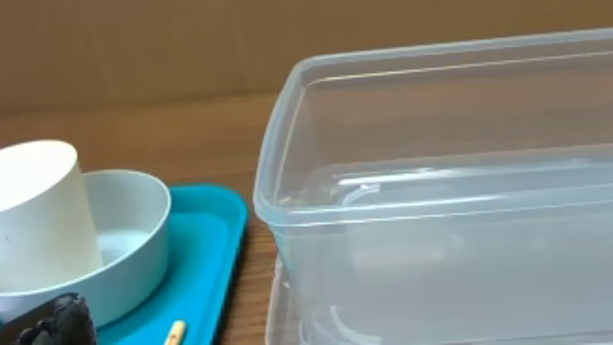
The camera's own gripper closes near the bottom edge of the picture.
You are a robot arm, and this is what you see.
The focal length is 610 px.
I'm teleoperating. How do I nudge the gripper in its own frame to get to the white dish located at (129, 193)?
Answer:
18 centimeters left, 16 centimeters down, 28 centimeters forward
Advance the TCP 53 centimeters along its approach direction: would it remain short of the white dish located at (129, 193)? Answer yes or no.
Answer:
no
